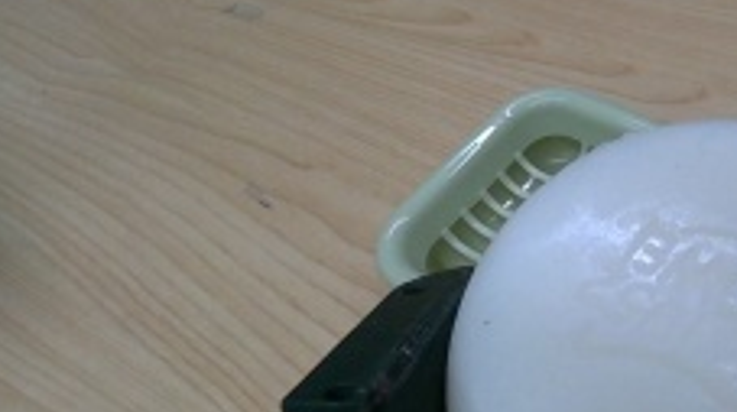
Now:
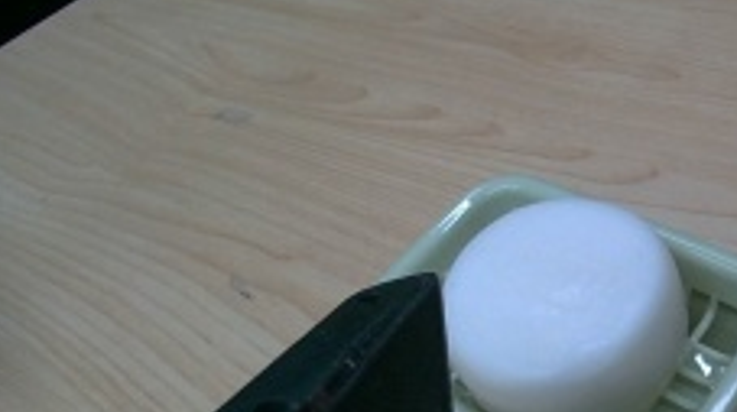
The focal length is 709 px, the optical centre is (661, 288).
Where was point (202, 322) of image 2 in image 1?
[219, 231]
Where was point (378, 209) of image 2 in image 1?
[403, 119]
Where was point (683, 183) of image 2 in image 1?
[733, 107]
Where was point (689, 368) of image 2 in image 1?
out of view
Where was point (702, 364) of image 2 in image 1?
out of view
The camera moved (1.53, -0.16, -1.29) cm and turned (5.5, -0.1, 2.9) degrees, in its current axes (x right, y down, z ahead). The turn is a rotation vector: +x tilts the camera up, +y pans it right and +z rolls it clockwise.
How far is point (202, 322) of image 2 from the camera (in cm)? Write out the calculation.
Match in image 1: (219, 231)
Lens distortion: small
Corrected for the turn = (219, 231) rotated by (-5.5, 0.1, -2.9) degrees = (221, 322)
Disparity in x = 221 - 202 = 19 px
Pixels from centre = 221 - 661 = -440 px
Depth = (focal length · move right - pixels from centre · move ahead) / disparity = (709 · 1.53 - (-440) · (-1.29)) / 19 = (1084.77 - 567.6) / 19 = 517.17 / 19 = 27.2 cm
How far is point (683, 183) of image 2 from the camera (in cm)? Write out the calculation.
Match in image 1: (733, 107)
Lens distortion: small
Corrected for the turn = (733, 107) rotated by (-5.5, 0.1, -2.9) degrees = (725, 175)
Disparity in x = 725 - 683 = 42 px
Pixels from centre = 725 - 661 = 64 px
Depth = (focal length · move right - pixels from centre · move ahead) / disparity = (709 · 1.53 - 64 · (-1.29)) / 42 = (1084.77 - (-82.56)) / 42 = 1167.33 / 42 = 27.8 cm
